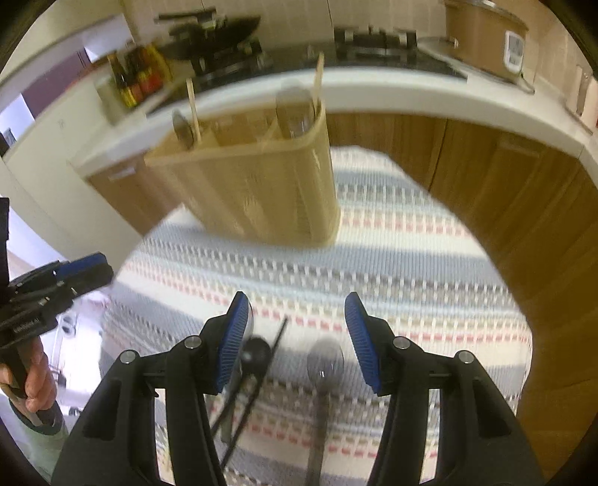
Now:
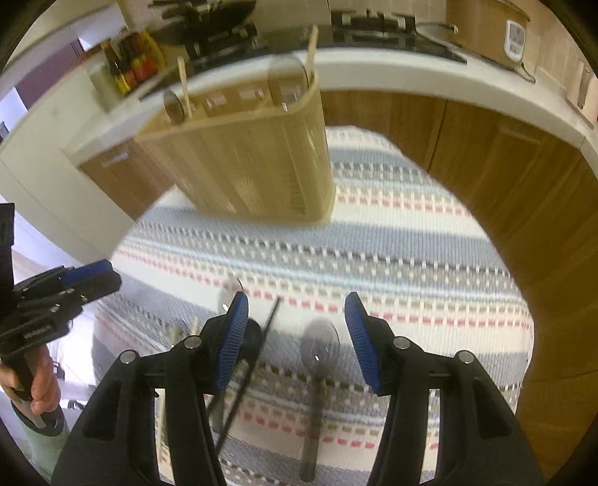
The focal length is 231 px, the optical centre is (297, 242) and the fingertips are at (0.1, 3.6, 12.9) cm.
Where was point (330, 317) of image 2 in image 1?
[335, 336]
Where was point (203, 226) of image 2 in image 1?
[211, 246]
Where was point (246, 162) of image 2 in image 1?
[256, 189]
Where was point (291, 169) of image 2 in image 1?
[298, 197]
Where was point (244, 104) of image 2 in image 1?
[252, 128]
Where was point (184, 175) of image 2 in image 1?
[193, 196]
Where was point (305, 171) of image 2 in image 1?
[311, 199]
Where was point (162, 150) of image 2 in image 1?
[173, 174]
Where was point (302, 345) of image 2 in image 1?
[308, 362]
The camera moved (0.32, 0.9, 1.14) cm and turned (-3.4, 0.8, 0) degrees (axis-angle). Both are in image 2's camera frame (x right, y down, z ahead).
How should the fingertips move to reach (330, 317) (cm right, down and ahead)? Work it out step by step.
In image 1: (335, 336)
Lens distortion: small
With the camera's turn undone = (335, 336) rotated by (3.4, -0.8, 0) degrees = (331, 320)
Shift in y = 320 - 317 = 3 px, too small to triangulate
Estimated depth ≈ 20.4 cm
Right of the camera ≈ 3.0 cm
Down from the camera ≈ 6.9 cm
From the fingertips = (right, down, depth) - fingertips = (3.0, 6.9, 20.4) - (0.1, 3.6, 12.9) = (2.9, 3.3, 7.5) cm
Between the fingers? no
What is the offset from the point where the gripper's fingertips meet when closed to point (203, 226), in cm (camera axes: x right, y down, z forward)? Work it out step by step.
In image 1: (211, 246)
Lens distortion: small
With the camera's turn undone = (211, 246) rotated by (3.4, -0.8, 0) degrees = (207, 232)
Shift in y = 232 - 226 = 6 px, too small to triangulate
Estimated depth ≈ 28.9 cm
Right of the camera ≈ -12.6 cm
Down from the camera ≈ -2.2 cm
From the fingertips = (right, down, depth) - fingertips = (-12.6, -2.2, 28.9) - (0.1, 3.6, 12.9) = (-12.7, -5.8, 16.0) cm
Between the fingers? no
